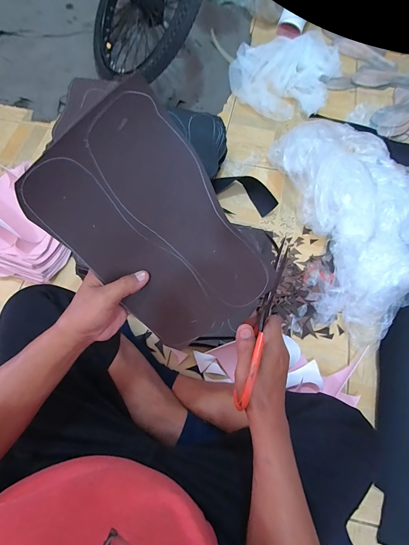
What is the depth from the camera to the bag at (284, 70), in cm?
91.3
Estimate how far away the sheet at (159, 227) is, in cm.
31.1
